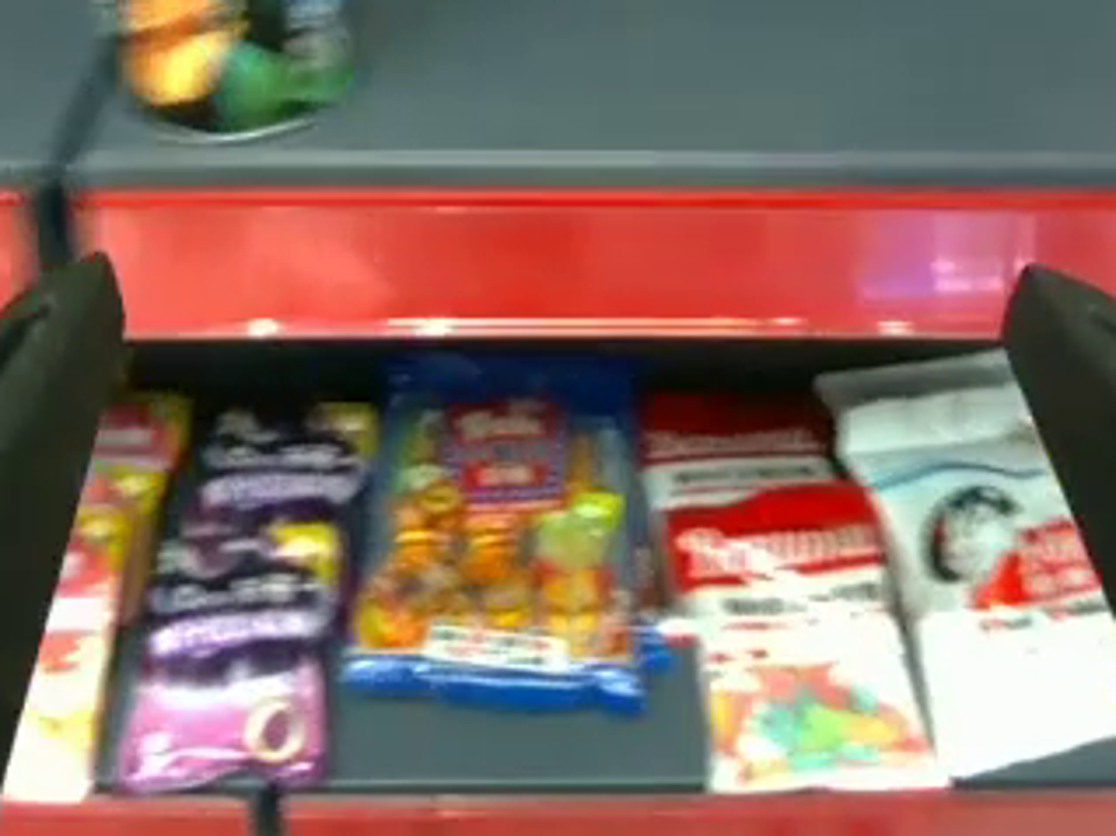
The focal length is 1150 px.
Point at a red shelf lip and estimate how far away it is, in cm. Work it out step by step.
Location: (250, 260)
Opposite edges: (841, 194), (841, 337)
Apparent size = 337 - 194 = 143 px
Actual size ≈ 4.0 cm
Distance = focal length · actual size / apparent size = 1150 · 4.0 / 143 = 32.2 cm
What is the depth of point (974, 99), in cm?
33.1
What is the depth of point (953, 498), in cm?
66.7
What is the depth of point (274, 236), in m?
0.309
